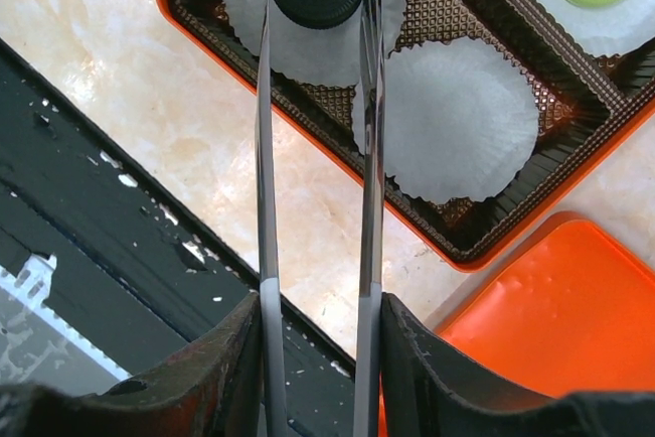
Check whether the tray near (599, 95) lies right of the TCP.
A: Yes
B: No
A
Looking down the gripper's axis, how far ahead of the tips is the tray near (599, 95)?
A: 5.2 cm
B: 14.4 cm
C: 10.2 cm
D: 7.3 cm
C
